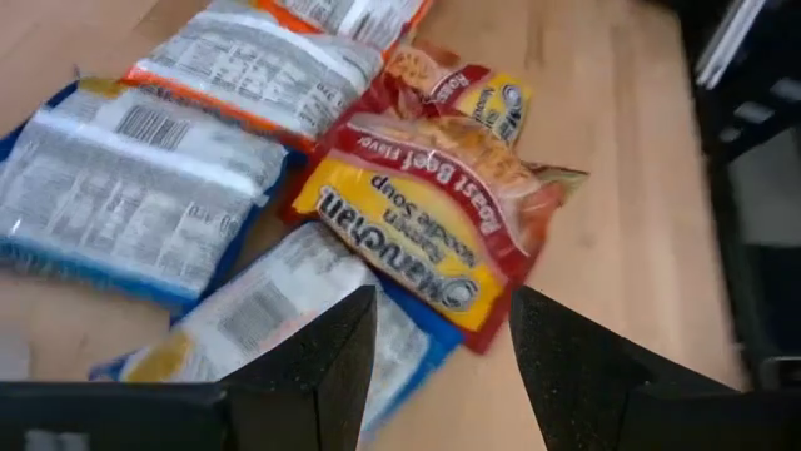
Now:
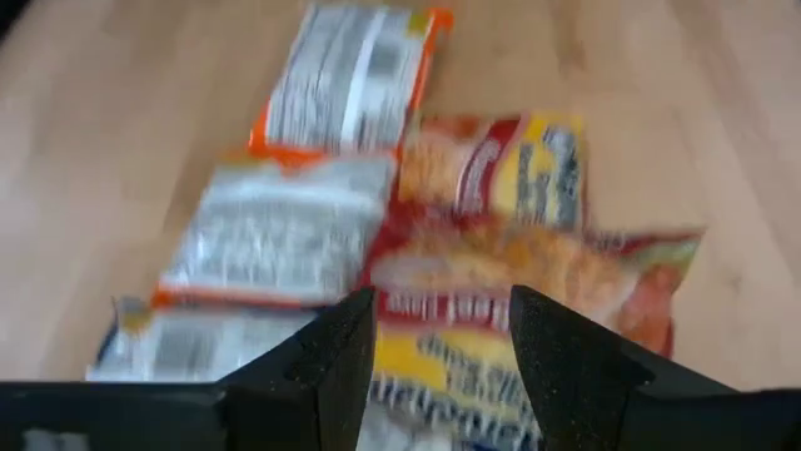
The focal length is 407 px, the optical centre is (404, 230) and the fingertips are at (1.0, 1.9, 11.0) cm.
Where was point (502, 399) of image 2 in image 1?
[421, 239]
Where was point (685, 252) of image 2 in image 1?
[574, 180]
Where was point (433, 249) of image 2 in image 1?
[406, 117]
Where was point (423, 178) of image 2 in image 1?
[405, 76]
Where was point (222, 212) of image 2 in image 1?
[220, 29]
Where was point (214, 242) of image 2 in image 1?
[207, 49]
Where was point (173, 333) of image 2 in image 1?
[143, 109]
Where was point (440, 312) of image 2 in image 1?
[400, 158]
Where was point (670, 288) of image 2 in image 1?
[557, 201]
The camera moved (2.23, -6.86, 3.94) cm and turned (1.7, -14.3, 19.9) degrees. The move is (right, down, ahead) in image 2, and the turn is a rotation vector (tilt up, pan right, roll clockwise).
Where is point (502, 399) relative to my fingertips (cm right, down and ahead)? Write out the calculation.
In image 1: (421, 239)
Lens distortion: small
Without the rotation = (421, 239) rotated by (-1.7, 14.3, -19.9) degrees = (528, 227)
Parallax in y = 227 - 399 = -172 px
Pixels from centre = 227 - 230 = -3 px
Depth = (focal length · move down - pixels from centre · move ahead) / parallax = (407 · (-6.86) - (-3) · 3.94) / (-172) = (-2792.02 - (-11.82)) / (-172) = -2780.2 / (-172) = 16.2 cm
Right of the camera = (x - centre x) · depth / focal length = (502 - 404) · 16.2 / 407 = 3.9 cm
Down from the camera = (y - centre y) · depth / focal length = (399 - 230) · 16.2 / 407 = 6.7 cm
Offset = (right, down, depth) - fingertips = (3.9, 6.7, 16.2) - (1.0, 1.9, 11.0) = (2.9, 4.8, 5.2) cm
Would the fingertips close on that exact spot? no
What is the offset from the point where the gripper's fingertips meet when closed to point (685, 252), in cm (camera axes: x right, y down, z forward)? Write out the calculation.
In image 1: (574, 180)
Lens distortion: small
Without the rotation = (574, 180) rotated by (-1.7, 14.3, -19.9) degrees = (676, 104)
Parallax in y = 104 - 252 = -148 px
Pixels from centre = 104 - 230 = -126 px
Depth = (focal length · move down - pixels from centre · move ahead) / parallax = (407 · (-6.86) - (-126) · 3.94) / (-148) = (-2792.02 - (-496.44)) / (-148) = -2295.58 / (-148) = 15.5 cm
Right of the camera = (x - centre x) · depth / focal length = (685 - 404) · 15.5 / 407 = 10.7 cm
Down from the camera = (y - centre y) · depth / focal length = (252 - 230) · 15.5 / 407 = 0.8 cm
Offset = (right, down, depth) - fingertips = (10.7, 0.8, 15.5) - (1.0, 1.9, 11.0) = (9.7, -1.1, 4.5) cm
Would the fingertips close on that exact spot? no
